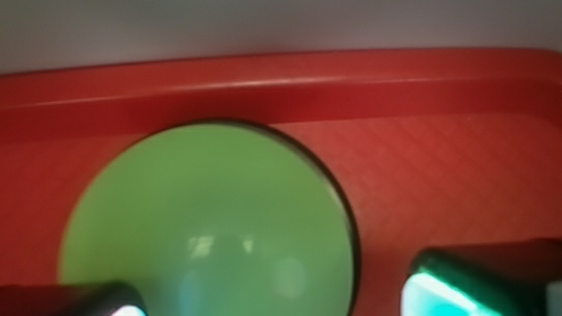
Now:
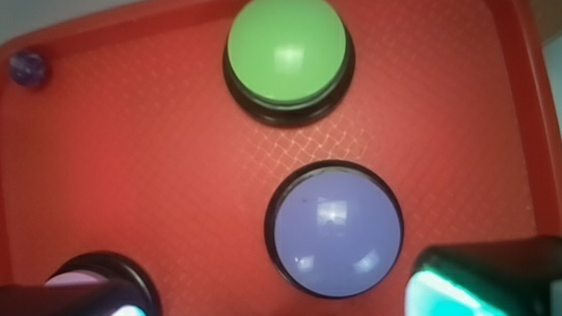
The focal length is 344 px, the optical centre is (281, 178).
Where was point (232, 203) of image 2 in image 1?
out of view
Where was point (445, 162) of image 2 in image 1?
out of view
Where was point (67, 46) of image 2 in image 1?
out of view
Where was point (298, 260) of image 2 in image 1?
out of view
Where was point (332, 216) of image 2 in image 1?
out of view
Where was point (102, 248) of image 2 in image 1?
out of view
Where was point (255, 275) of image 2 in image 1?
out of view
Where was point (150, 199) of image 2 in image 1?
out of view
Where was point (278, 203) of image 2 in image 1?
out of view
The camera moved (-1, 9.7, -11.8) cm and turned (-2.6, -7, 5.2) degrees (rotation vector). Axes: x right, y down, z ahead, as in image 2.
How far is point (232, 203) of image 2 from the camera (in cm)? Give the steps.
Same point in image 1: out of view, so can't triangulate
Depth ≈ 23.4 cm
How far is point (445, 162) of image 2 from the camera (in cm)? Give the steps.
Same point in image 1: out of view, so can't triangulate
Depth ≈ 22.3 cm
